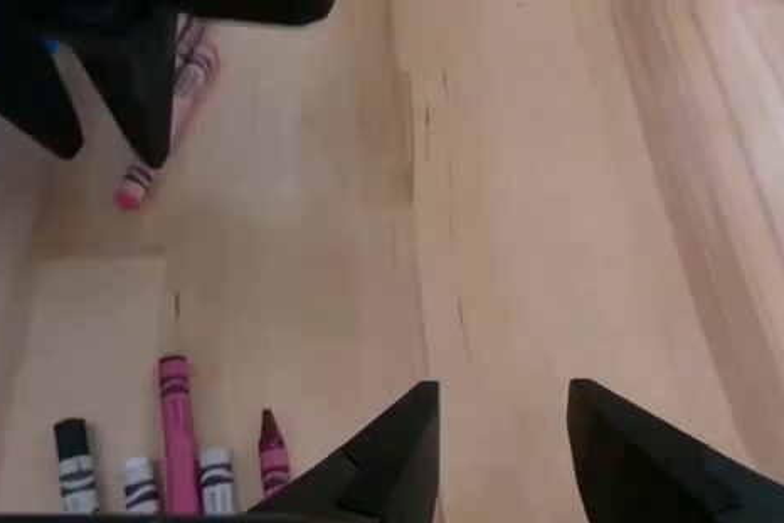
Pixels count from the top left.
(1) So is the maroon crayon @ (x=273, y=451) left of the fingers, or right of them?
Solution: left
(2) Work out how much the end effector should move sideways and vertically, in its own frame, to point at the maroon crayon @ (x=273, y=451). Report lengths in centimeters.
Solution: left 6.8; down 4.7
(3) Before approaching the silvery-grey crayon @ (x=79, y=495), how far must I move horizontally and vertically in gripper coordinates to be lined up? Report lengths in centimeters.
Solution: left 12.1; down 5.2
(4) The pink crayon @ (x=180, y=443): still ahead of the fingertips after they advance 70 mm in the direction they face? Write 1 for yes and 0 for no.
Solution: 0
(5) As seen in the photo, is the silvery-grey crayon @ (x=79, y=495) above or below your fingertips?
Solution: below
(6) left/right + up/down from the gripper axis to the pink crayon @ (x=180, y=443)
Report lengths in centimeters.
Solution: left 9.6; down 4.3
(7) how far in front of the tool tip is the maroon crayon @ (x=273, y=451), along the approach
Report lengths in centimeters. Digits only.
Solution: 4.7
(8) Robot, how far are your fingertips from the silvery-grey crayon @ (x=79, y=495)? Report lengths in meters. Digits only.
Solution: 0.135
